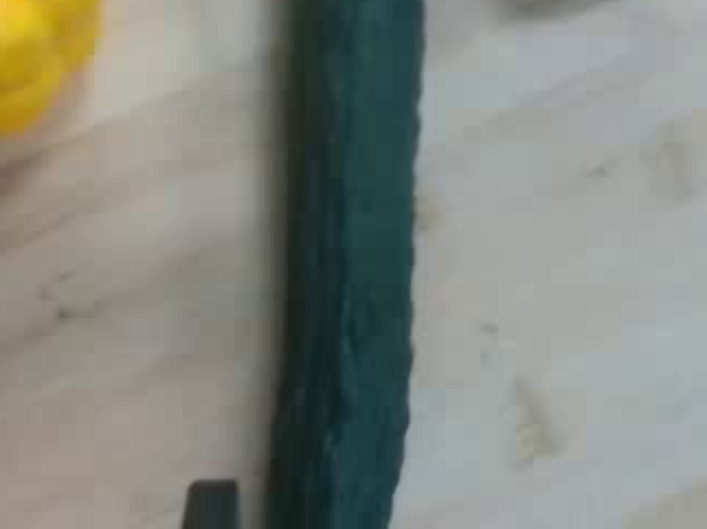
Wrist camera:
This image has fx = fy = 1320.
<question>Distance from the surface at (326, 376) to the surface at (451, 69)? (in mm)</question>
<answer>105</answer>
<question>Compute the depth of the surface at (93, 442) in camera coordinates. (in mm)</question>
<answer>361</answer>
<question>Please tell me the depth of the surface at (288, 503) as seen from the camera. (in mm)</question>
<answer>333</answer>
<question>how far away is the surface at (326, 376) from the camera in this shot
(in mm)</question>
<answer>333</answer>
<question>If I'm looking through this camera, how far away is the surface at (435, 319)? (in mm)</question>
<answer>369</answer>
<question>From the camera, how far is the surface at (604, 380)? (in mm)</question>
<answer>366</answer>
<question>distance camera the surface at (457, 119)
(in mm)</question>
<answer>382</answer>
